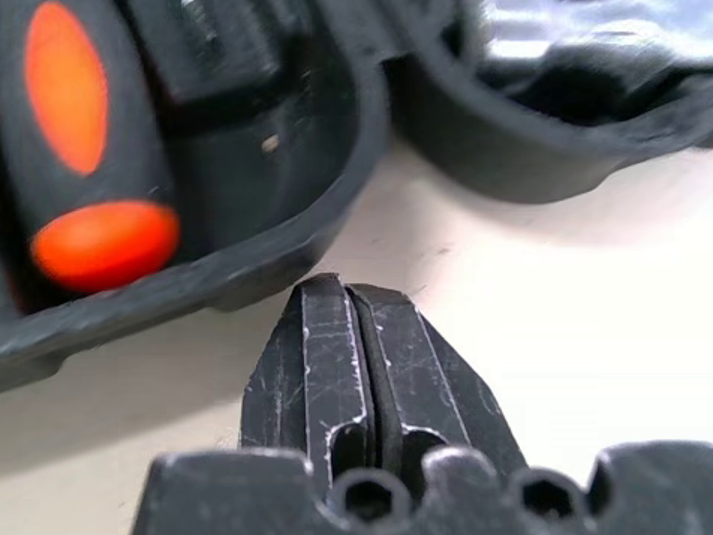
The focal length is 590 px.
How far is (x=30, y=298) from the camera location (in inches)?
3.59

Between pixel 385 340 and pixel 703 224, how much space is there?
3.83 inches

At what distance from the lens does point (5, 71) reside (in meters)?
0.100

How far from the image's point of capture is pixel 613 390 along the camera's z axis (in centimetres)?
11.6

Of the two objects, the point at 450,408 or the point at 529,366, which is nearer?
the point at 450,408

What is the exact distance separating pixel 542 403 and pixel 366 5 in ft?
0.272

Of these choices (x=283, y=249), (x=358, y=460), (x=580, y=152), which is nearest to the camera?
(x=358, y=460)

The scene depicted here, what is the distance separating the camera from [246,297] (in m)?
0.092

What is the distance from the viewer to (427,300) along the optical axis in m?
0.117

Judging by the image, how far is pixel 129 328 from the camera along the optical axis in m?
0.083

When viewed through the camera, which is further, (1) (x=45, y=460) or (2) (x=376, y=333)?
(1) (x=45, y=460)

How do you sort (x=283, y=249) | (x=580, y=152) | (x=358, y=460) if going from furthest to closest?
(x=580, y=152)
(x=283, y=249)
(x=358, y=460)

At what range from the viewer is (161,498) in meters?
0.048

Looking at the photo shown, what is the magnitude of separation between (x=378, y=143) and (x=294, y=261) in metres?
0.027

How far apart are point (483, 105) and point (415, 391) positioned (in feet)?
0.203

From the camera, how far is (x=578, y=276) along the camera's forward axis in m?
0.125

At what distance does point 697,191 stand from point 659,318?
35mm

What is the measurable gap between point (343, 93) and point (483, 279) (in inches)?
1.80

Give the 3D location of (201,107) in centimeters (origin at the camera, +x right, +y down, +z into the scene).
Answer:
(-3.0, -3.1, 11.3)

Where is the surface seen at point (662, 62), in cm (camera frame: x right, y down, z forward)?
(5.9, -4.0, 12.0)

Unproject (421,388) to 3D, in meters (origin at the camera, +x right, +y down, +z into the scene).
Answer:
(0.007, 0.014, 0.067)

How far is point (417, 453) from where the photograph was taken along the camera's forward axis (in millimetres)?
63

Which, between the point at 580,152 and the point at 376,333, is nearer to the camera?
the point at 376,333
